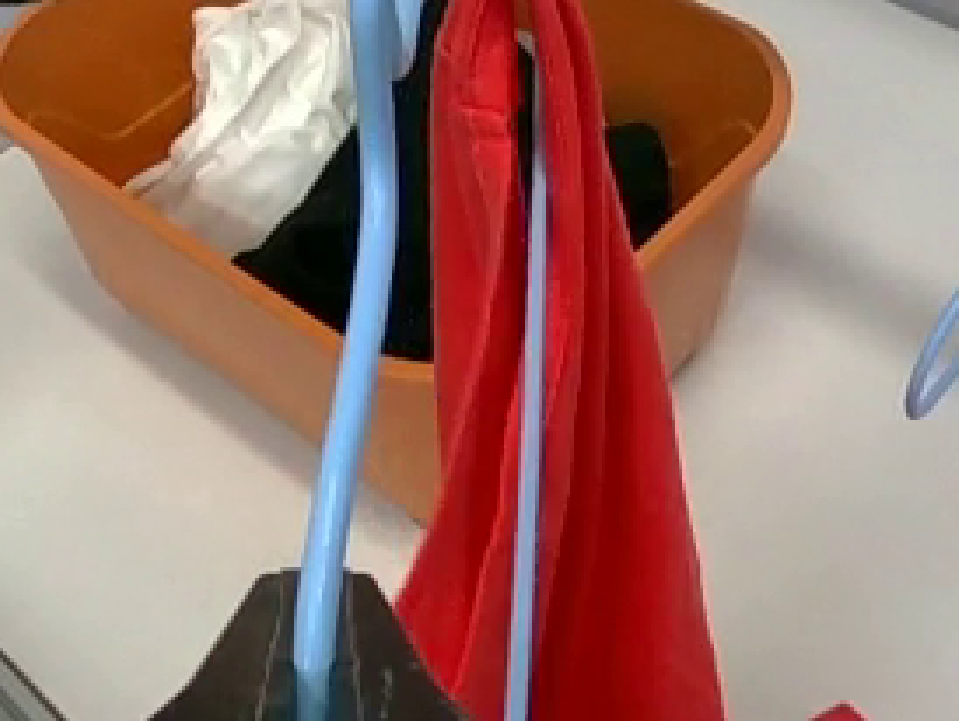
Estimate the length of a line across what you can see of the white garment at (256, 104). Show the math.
Real span: about 8.4 cm
Edge pixels: (196, 82), (340, 137)
Span in the image = sqrt((340 - 196)^2 + (137 - 82)^2) = 154 px
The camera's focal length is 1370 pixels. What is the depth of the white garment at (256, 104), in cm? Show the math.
Depth = focal length * real span / span in the image = 1370 * 8.4 / 154 = 74.7 cm
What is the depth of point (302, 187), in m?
0.714
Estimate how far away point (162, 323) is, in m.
0.783
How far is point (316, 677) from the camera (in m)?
0.112
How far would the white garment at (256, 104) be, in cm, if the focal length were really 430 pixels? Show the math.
Depth = focal length * real span / span in the image = 430 * 8.4 / 154 = 23.5 cm
